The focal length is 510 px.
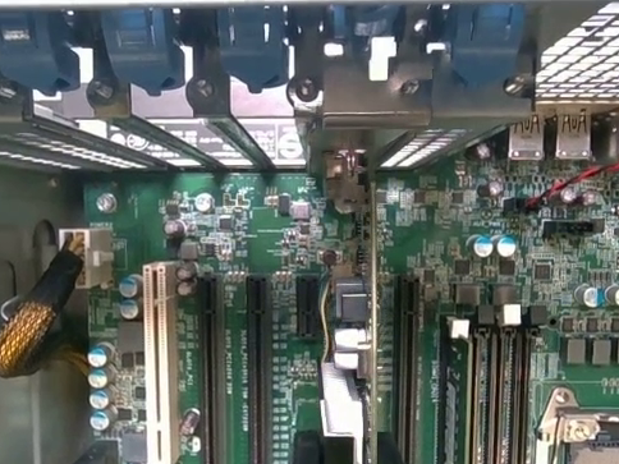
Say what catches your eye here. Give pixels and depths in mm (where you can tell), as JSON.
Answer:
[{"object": "motherboard", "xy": [280, 381], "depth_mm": 213}, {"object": "cable sleeve", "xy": [24, 330]}, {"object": "blue clips", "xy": [140, 49], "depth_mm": 89}]

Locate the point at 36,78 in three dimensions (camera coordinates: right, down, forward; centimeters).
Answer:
(-5.1, -2.8, 9.4)

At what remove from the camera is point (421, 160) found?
0.18 metres

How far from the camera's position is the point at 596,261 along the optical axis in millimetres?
209

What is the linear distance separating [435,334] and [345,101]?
0.14m

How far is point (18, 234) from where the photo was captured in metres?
0.18

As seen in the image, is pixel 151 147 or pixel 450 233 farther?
pixel 450 233

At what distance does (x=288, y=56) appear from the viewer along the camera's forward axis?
96 mm

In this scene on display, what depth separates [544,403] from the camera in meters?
0.21

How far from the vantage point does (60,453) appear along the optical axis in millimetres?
200

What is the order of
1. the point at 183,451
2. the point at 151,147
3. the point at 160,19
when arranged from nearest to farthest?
1. the point at 160,19
2. the point at 151,147
3. the point at 183,451

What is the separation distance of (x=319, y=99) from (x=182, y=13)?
3.0cm

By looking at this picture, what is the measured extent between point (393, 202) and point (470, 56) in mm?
122

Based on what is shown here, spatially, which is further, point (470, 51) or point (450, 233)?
point (450, 233)

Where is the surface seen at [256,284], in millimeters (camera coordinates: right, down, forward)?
(-22, 22, 208)

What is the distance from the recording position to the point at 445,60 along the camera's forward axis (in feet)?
0.32

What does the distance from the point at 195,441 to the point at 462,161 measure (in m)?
0.17

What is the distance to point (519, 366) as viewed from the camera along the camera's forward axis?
0.678 feet
